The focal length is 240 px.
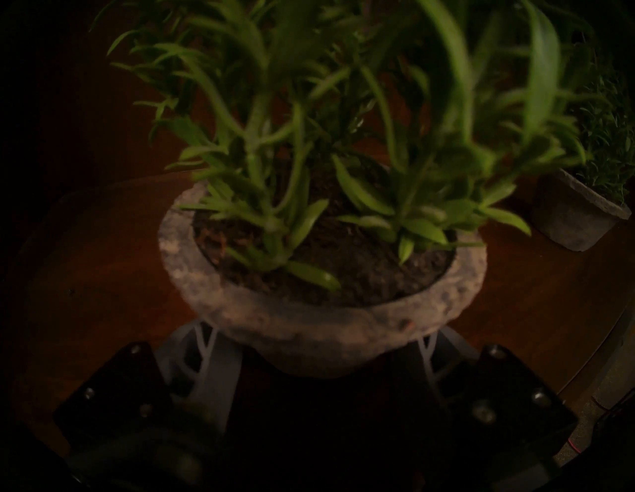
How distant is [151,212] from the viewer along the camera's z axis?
0.595 feet

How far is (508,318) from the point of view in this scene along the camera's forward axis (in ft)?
0.375

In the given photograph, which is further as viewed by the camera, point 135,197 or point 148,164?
point 148,164

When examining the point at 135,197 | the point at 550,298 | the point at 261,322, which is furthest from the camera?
the point at 135,197

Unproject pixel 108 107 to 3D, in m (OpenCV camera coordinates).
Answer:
(-0.195, -0.130, 0.181)

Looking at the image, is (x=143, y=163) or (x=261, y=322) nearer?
(x=261, y=322)

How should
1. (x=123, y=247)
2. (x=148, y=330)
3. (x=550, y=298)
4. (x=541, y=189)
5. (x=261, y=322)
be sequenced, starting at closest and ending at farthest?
(x=261, y=322) < (x=148, y=330) < (x=550, y=298) < (x=123, y=247) < (x=541, y=189)

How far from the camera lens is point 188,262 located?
0.204 feet

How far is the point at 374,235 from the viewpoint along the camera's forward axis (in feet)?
0.238

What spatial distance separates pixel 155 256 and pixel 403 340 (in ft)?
0.490

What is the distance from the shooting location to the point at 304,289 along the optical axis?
0.062m

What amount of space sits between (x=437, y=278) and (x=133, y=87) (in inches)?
10.86

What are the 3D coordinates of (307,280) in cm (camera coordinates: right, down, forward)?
(-0.2, 0.9, 6.3)

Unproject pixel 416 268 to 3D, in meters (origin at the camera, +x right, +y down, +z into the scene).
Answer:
(0.028, 0.006, 0.067)

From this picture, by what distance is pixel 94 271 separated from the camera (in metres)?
0.129

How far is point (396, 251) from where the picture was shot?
6.9 cm

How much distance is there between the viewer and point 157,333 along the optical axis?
10.2 cm

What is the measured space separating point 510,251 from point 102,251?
0.286m

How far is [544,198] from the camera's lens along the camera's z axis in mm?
169

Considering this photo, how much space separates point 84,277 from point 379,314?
0.171 metres

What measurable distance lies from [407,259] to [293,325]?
0.038 metres

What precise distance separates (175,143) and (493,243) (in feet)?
0.970

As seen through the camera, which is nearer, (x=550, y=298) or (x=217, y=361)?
(x=217, y=361)
